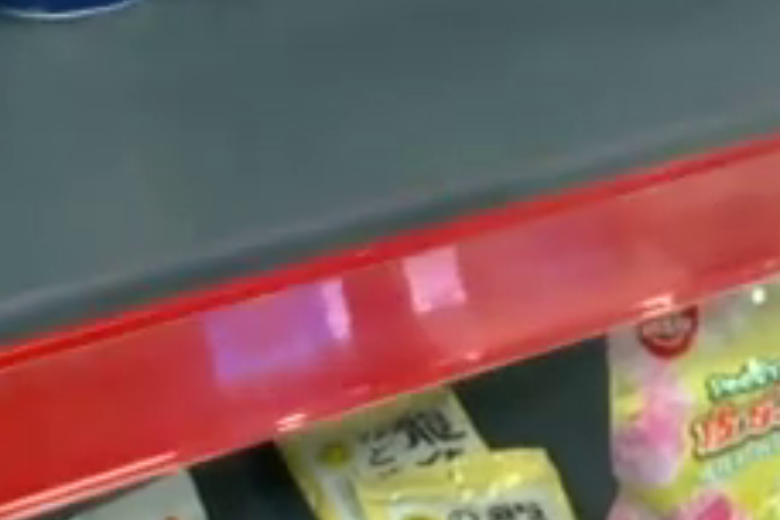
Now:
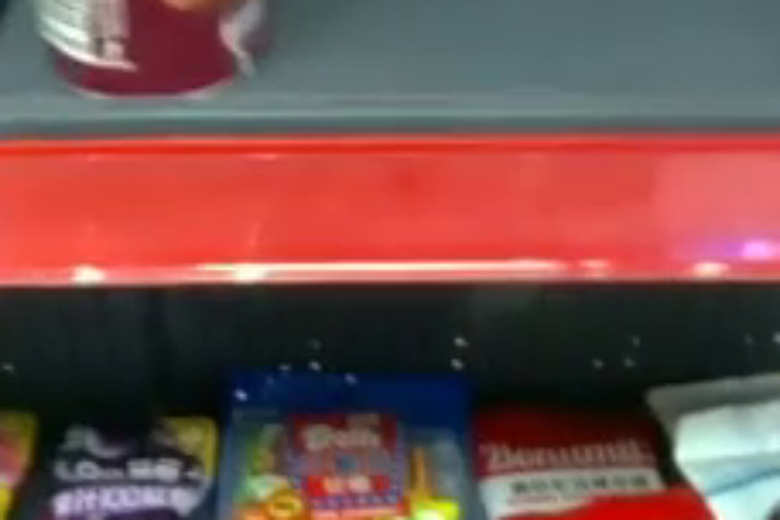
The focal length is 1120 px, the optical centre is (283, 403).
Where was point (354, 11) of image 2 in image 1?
out of view
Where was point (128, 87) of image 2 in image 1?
out of view
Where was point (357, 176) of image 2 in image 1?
out of view
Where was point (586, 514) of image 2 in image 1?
out of view
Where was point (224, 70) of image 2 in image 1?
out of view
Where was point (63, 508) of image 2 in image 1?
out of view
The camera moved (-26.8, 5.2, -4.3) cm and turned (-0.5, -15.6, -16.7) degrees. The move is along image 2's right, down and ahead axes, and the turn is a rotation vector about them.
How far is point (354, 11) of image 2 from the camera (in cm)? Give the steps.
In image 1: out of view, so can't triangulate
Estimated depth ≈ 35.5 cm
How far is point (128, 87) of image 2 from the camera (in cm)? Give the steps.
In image 1: out of view, so can't triangulate
Estimated depth ≈ 31.3 cm
